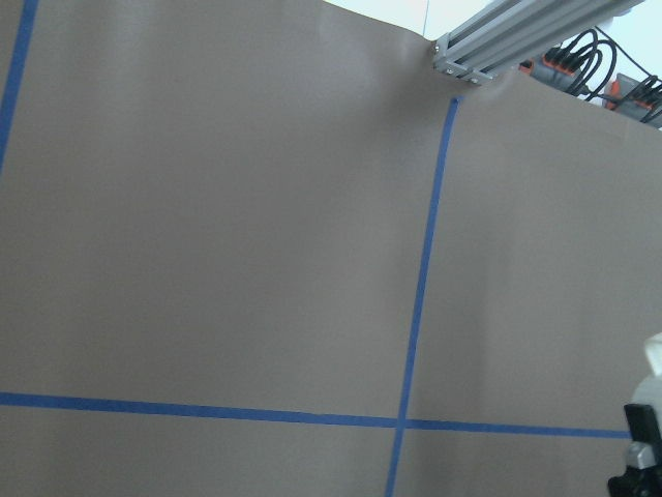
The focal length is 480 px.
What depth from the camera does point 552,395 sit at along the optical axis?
0.575m

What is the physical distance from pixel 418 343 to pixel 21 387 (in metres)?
0.363

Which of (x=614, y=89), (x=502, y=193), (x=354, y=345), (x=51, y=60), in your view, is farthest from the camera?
(x=614, y=89)

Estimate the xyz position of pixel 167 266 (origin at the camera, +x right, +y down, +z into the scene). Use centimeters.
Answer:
(-14.4, 1.3, 42.1)

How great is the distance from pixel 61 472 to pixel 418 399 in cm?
33.5

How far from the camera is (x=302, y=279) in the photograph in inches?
18.27

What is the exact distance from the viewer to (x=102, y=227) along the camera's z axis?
1.321 feet

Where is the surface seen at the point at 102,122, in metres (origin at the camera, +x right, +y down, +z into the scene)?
(-0.191, -0.108, 0.403)

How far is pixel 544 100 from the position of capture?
0.568 m

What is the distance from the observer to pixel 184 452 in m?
0.426

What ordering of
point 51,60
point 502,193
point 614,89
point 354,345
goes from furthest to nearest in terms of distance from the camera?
point 614,89 → point 502,193 → point 354,345 → point 51,60

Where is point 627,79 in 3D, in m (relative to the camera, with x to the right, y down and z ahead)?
(0.452, -0.263, 0.732)

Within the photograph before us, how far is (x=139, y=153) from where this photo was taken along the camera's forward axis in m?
0.413

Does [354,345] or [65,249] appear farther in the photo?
[354,345]

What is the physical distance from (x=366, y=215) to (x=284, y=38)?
0.613 ft

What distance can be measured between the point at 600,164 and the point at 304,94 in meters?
0.389

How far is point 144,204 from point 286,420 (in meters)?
0.237

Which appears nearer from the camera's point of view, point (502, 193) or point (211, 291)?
point (211, 291)

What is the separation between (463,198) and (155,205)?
1.046ft

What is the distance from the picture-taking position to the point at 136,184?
1.351ft

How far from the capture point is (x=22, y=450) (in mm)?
381

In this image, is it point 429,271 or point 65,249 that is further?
point 429,271

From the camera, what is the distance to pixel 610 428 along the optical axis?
24.00 inches
